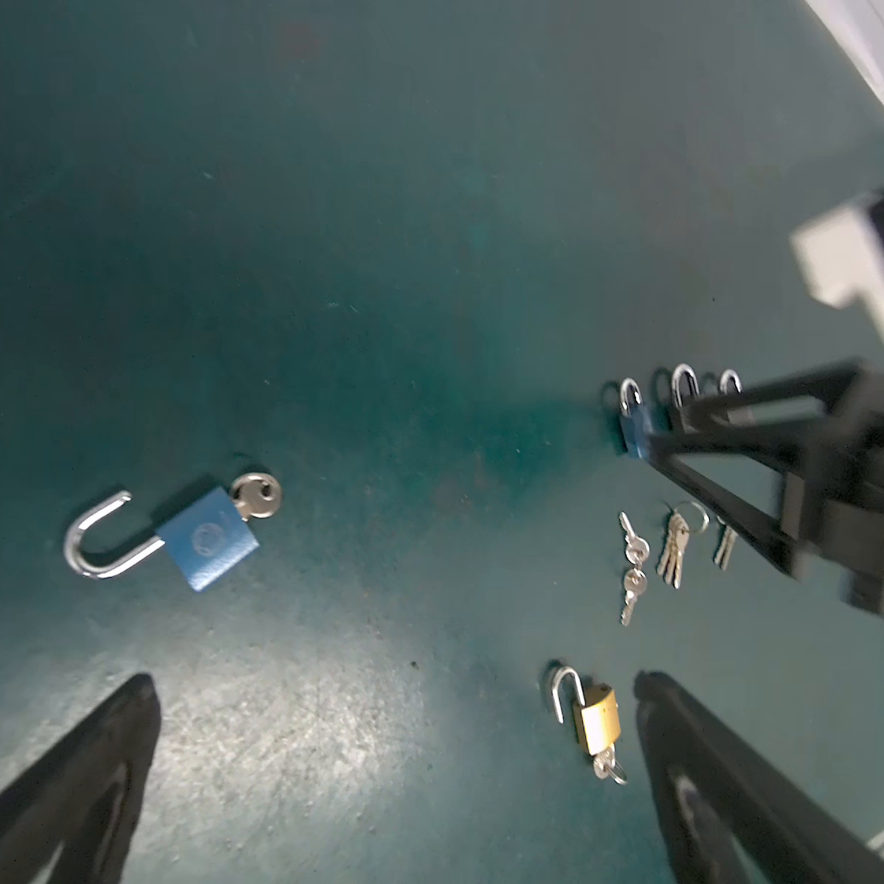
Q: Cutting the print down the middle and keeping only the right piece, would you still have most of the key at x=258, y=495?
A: no
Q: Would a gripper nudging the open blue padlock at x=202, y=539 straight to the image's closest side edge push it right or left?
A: left
